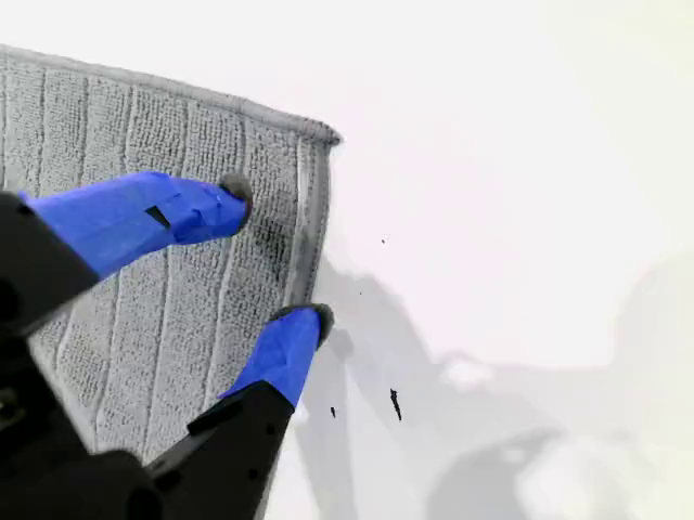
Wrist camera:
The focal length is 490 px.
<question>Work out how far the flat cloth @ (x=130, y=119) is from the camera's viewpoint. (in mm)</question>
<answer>The camera is 187mm from the flat cloth @ (x=130, y=119).</answer>
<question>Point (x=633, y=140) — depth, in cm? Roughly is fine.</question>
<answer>I'd say 12cm.</answer>
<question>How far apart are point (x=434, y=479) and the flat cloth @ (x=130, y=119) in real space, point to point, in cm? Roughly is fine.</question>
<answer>It comes to 17cm.</answer>
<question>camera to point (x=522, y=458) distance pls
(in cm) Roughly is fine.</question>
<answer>Somewhere near 14cm.</answer>
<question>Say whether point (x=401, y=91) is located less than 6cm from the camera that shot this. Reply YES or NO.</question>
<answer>NO</answer>
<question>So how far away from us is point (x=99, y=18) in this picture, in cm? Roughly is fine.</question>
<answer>That's 19cm.</answer>
